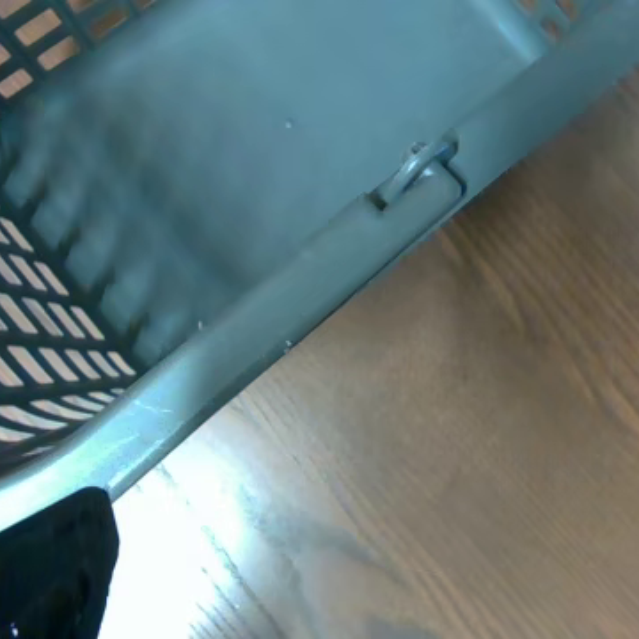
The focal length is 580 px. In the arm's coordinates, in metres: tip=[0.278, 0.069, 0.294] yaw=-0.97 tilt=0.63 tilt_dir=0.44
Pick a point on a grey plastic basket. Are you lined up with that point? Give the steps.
Grey plastic basket: pixel (110, 210)
Spot straight below the gripper: (335, 443)
Error right in the picture ≈ -0.154 m
Error up in the picture ≈ 0.153 m
Picture right, in the arm's axes = (cos(yaw), sin(yaw)) = (cos(-0.97), sin(-0.97)) = (0.565, -0.825)
Picture up, in the arm's axes = (-sin(yaw), cos(yaw)) = (0.825, 0.565)
Move = error right * picture right + error up * picture up = -0.154 * (0.565, -0.825) + 0.153 * (0.825, 0.565) = (0.039, 0.213) m
Goal = tip + move = (0.278, 0.069) + (0.039, 0.213) = (0.317, 0.282) m
Distance to move = sqrt(0.039^2 + 0.213^2) = 0.217 m
Lined up (within 0.02 m)? 0.217 >= 0.02, so no
